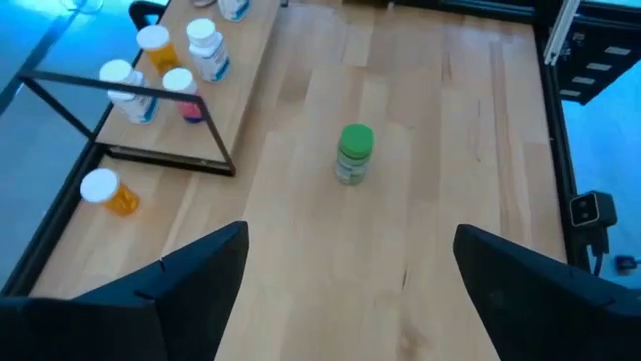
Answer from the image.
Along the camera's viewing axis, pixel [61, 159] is 138.1 centimeters out.
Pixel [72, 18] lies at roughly 173.1 centimeters from the camera.
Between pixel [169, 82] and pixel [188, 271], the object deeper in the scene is pixel [169, 82].
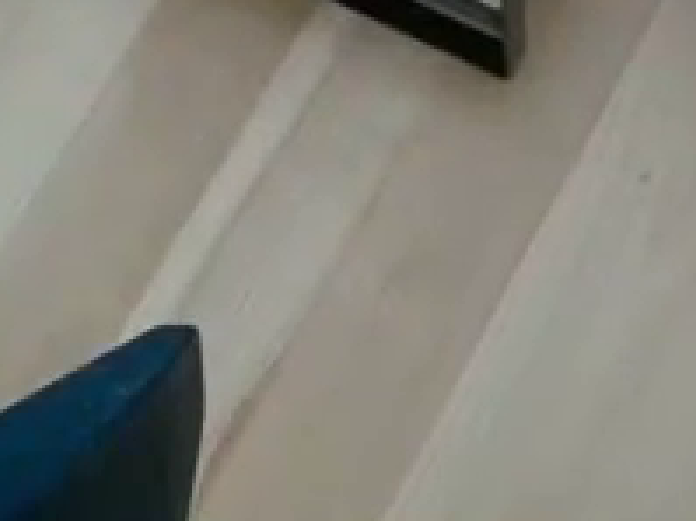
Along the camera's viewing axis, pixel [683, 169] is 32.6 centimeters out.
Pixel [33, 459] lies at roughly 7.9 centimeters from the camera.
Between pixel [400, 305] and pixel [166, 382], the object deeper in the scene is pixel [400, 305].
